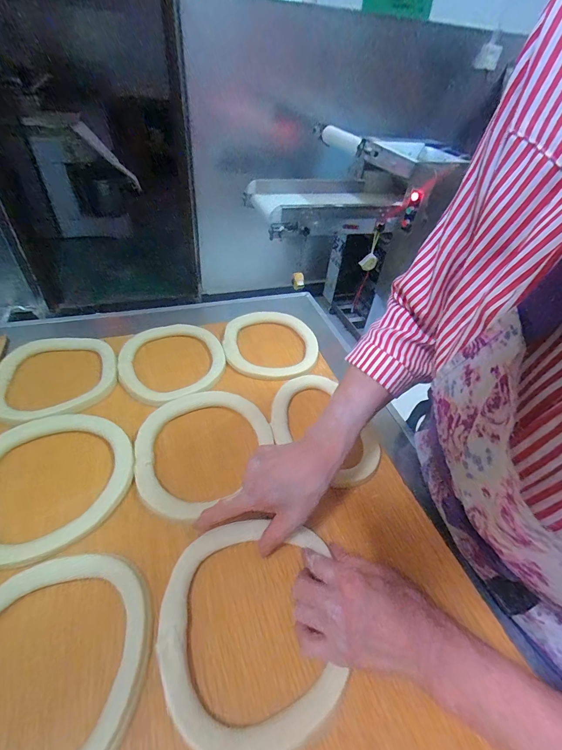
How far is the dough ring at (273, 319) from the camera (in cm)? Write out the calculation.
Endpoints: (222, 346), (318, 346)
Physical size ≈ 17.5 cm
Apparent size = 318 − 222 = 96 px
Focal length ≈ 340 px
Depth = focal length × physical size ÷ apparent size = 340 × 17.5 ÷ 96 = 62.0 cm
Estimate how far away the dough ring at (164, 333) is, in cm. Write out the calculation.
Endpoints: (117, 365), (225, 365)
Physical size ≈ 17.7 cm
Apparent size = 225 − 117 = 108 px
Depth = focal length × physical size ÷ apparent size = 340 × 17.7 ÷ 108 = 55.7 cm
